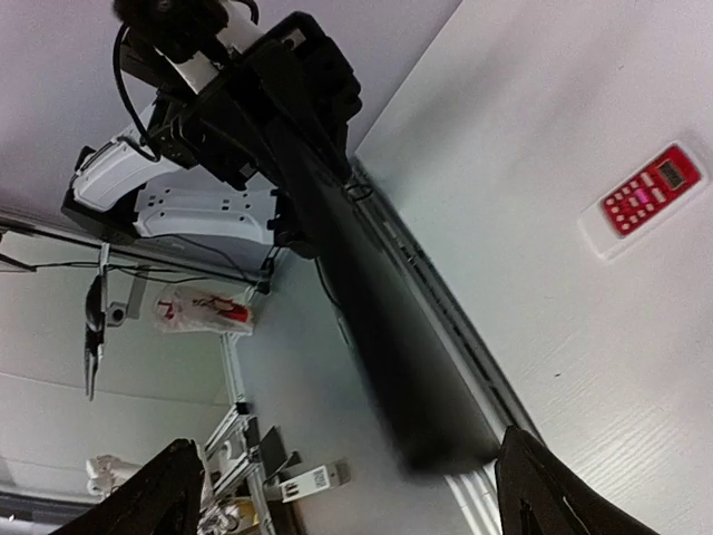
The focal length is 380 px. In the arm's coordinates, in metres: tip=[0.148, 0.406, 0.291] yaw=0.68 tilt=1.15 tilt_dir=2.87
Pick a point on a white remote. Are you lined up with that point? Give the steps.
White remote: at (646, 201)
Spot straight below the gripper: (618, 401)
Gap right in the picture ≈ 0.069 m
Gap up in the picture ≈ 0.165 m
Picture right, in the arm's axes = (cos(yaw), sin(yaw)) = (cos(0.68), sin(0.68)) = (0.778, 0.629)
Picture up, in the arm's axes = (-sin(yaw), cos(yaw)) = (-0.629, 0.778)
Move = gap right × picture right + gap up × picture up = 0.069 × (0.778, 0.629) + 0.165 × (-0.629, 0.778) = (-0.050, 0.172) m
New position = tip + move = (0.148, 0.406) + (-0.050, 0.172) = (0.098, 0.578) m
Length of the move = √((-0.050)² + 0.172²) = 0.179 m
Lined up (within 0.02 m)? 0.179 ≥ 0.02, so no
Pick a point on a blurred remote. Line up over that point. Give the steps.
Blurred remote: at (379, 336)
Spot straight below the gripper: (618, 401)
Gap right in the picture ≈ 0.034 m, after correcting for the viewing angle (in raw pixels, the point is left of the landing spot)
Gap up in the picture ≈ 0.028 m
Picture right, in the arm's axes = (cos(yaw), sin(yaw)) = (cos(0.68), sin(0.68)) = (0.778, 0.629)
Picture up, in the arm's axes = (-sin(yaw), cos(yaw)) = (-0.629, 0.778)
Move = gap right × picture right + gap up × picture up = 0.034 × (0.778, 0.629) + 0.028 × (-0.629, 0.778) = (0.009, 0.043) m
New position = tip + move = (0.148, 0.406) + (0.009, 0.043) = (0.157, 0.449) m
Length of the move = √(0.009² + 0.043²) = 0.044 m
Lined up to begin with (within 0.02 m)? 0.044 ≥ 0.02, so no
